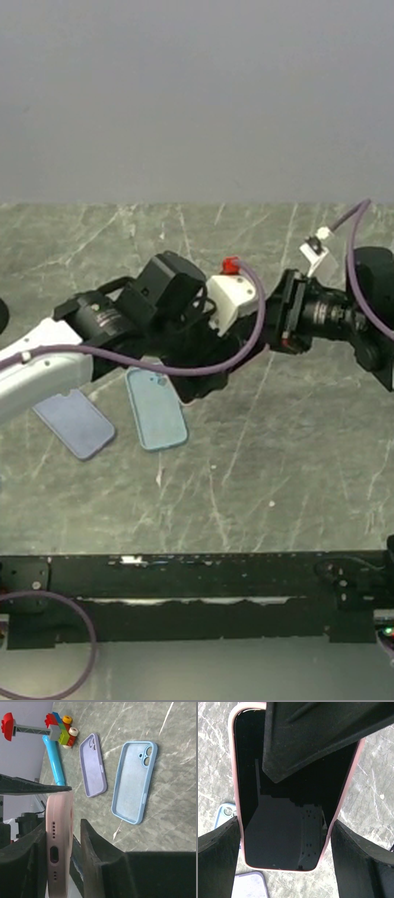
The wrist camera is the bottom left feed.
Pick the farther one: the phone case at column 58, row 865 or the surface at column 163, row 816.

The surface at column 163, row 816 lies farther out.

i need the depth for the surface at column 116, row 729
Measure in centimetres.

Close to 39.1 cm.

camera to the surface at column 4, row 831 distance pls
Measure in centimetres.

It's roughly 19.8 cm from the lens.

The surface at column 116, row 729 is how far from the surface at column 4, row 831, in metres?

Approximately 0.311 m.

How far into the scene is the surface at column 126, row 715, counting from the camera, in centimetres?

Depth: 37.0 cm.

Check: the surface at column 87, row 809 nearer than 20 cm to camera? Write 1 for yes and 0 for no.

0

